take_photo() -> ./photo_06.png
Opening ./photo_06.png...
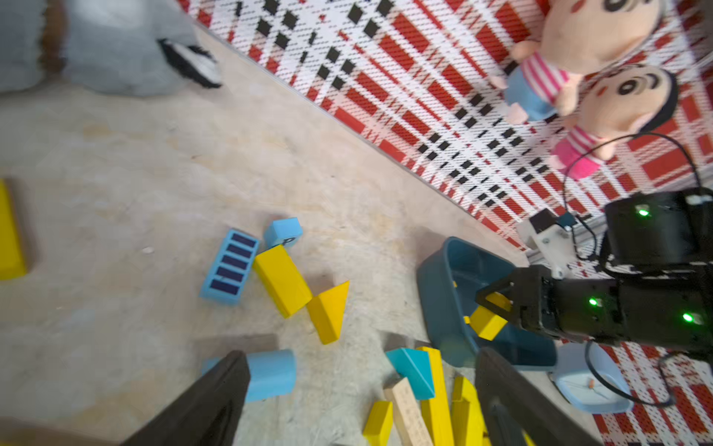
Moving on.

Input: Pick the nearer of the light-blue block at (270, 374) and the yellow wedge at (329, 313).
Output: the light-blue block
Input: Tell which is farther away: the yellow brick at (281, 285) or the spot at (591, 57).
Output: the spot at (591, 57)
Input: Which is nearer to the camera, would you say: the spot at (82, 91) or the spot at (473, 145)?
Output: the spot at (82, 91)
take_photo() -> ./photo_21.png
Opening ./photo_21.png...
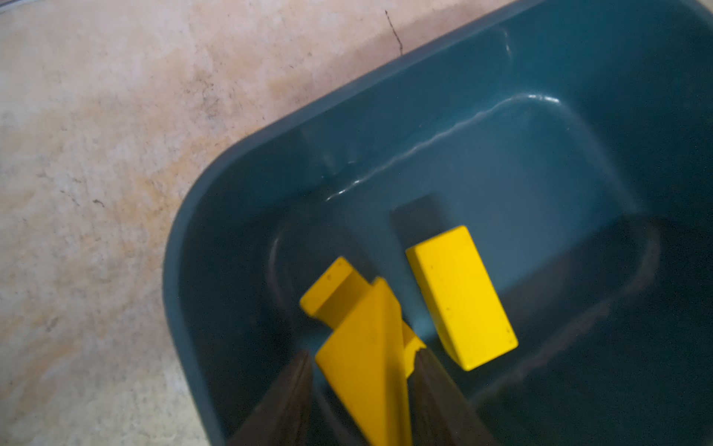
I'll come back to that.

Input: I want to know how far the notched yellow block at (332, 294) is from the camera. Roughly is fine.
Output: 12cm
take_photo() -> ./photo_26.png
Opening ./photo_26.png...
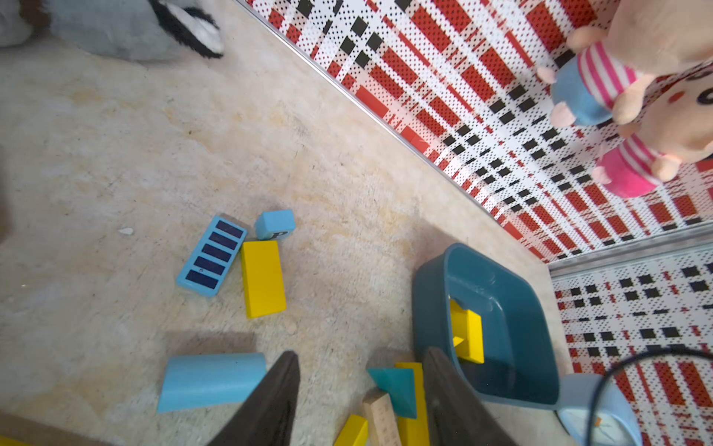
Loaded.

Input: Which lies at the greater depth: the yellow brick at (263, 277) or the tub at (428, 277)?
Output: the tub
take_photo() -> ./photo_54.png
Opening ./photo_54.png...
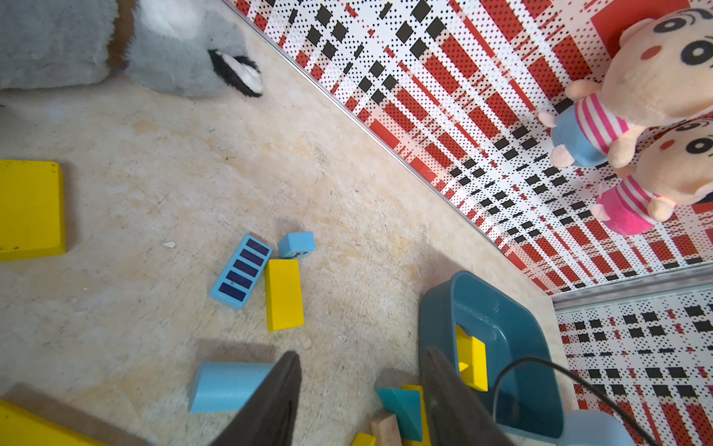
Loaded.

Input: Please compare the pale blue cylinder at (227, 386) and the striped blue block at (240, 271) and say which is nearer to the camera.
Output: the pale blue cylinder
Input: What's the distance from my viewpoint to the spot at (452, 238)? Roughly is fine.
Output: 49cm
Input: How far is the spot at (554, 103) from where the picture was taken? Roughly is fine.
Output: 41cm
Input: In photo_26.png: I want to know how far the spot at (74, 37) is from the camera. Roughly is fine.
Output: 19cm
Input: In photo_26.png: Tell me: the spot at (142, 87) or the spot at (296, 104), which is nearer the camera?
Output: the spot at (142, 87)
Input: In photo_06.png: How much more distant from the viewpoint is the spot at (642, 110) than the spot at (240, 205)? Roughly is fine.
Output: 9cm
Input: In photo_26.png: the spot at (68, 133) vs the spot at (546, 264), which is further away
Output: the spot at (546, 264)
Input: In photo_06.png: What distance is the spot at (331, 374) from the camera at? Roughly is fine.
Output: 23cm
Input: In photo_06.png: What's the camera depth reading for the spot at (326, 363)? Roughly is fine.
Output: 24cm
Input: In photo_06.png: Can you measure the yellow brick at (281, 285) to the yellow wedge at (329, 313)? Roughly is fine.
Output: 5cm
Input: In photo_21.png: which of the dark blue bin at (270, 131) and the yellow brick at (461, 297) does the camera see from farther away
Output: the yellow brick
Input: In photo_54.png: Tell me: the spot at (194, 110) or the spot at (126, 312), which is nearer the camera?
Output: the spot at (126, 312)
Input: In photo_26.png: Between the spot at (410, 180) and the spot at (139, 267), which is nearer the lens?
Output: the spot at (139, 267)
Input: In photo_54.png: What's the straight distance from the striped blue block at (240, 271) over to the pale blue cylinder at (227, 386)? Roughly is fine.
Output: 8cm
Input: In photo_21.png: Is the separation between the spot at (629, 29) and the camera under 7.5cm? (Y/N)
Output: N
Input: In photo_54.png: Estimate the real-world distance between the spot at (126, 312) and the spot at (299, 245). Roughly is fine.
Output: 13cm
